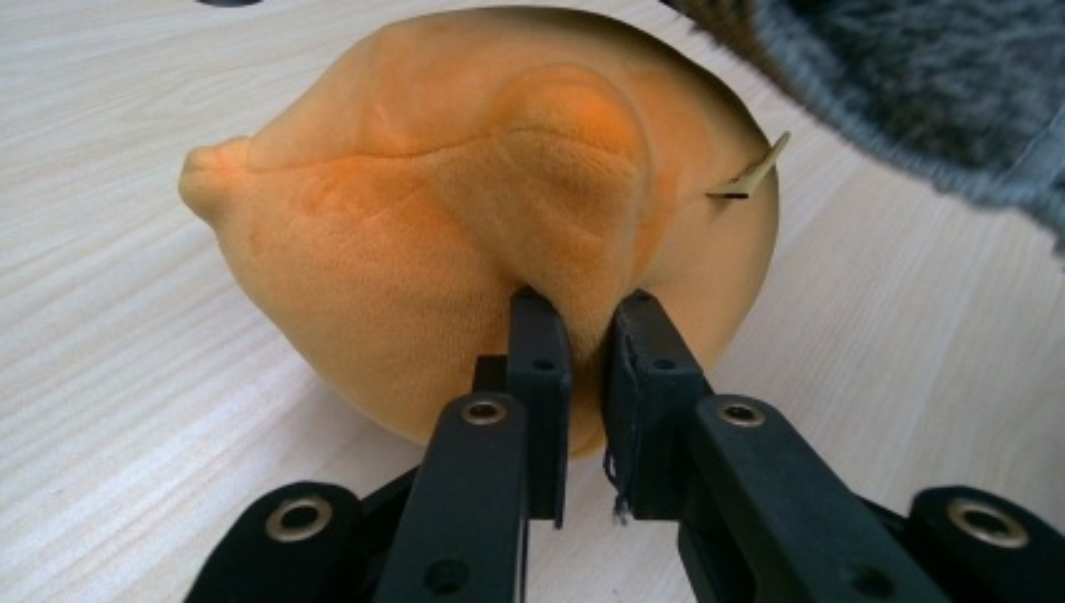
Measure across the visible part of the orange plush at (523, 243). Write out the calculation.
Physical size ≈ 7.2 cm
Edges: (384, 31), (599, 358)
Size in the image = √((599 - 384)² + (358 - 31)²) = 391 px
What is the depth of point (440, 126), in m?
0.092
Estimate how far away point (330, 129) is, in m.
0.100
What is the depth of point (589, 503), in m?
0.172
